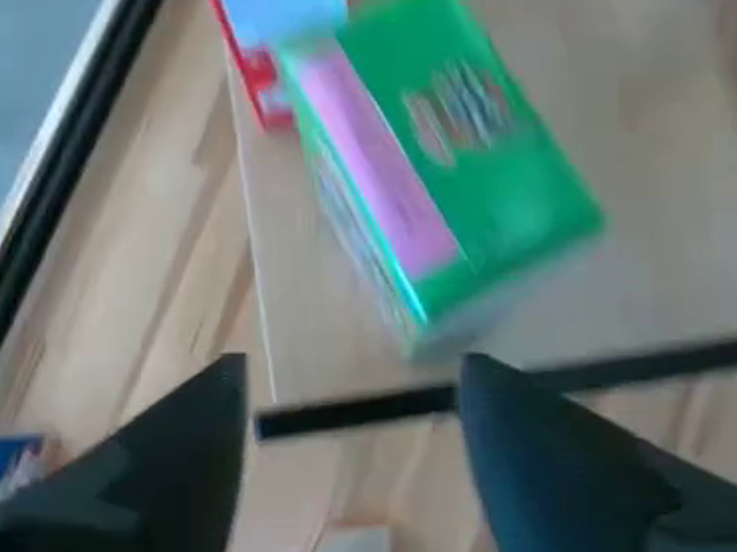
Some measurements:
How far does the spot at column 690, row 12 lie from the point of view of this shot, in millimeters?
That's 265 mm.

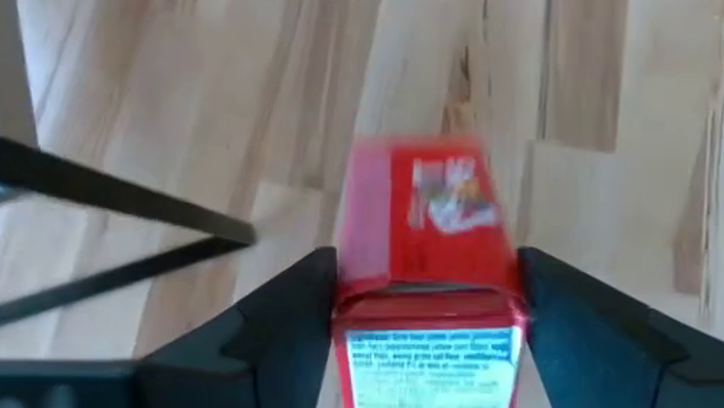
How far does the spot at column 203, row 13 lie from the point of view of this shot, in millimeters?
That's 263 mm.

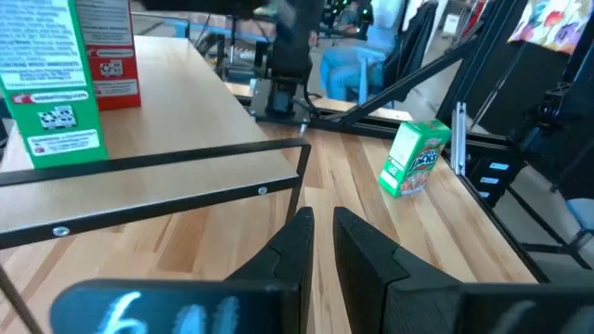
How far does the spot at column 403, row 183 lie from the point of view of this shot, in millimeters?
That's 481 mm.

